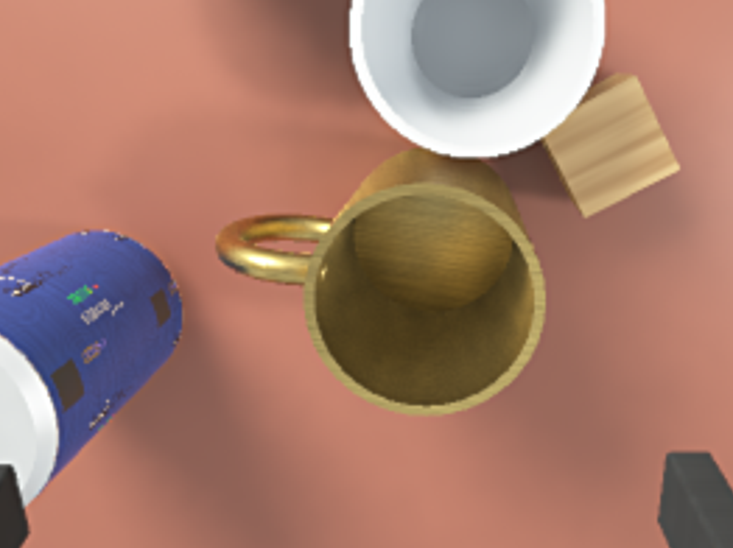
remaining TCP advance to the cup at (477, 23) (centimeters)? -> 21.7 centimeters
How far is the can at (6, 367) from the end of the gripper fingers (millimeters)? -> 141 millimeters
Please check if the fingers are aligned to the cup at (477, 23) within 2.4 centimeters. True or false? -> False
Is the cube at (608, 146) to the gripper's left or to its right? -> Right
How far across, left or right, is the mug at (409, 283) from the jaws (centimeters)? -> Right: 1.4 centimeters
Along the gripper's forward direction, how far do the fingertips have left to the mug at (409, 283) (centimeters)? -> 20.6 centimeters
